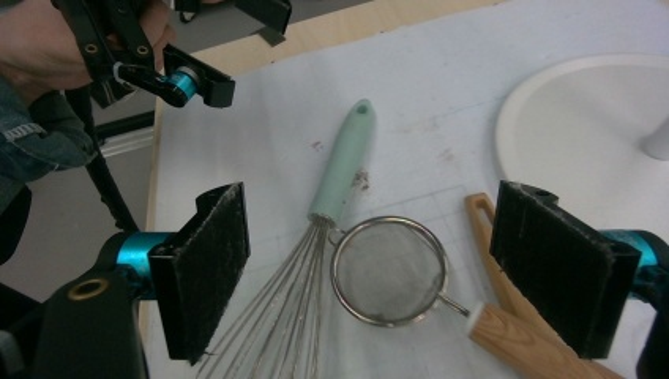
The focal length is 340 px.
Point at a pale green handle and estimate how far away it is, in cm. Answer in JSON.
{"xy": [347, 153], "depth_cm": 25.6}
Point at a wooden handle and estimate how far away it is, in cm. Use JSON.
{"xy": [515, 303], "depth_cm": 19.0}
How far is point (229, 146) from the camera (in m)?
0.31
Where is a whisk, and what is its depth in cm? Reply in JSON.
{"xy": [265, 348], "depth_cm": 21.3}
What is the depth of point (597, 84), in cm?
27.4
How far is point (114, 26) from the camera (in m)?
0.19
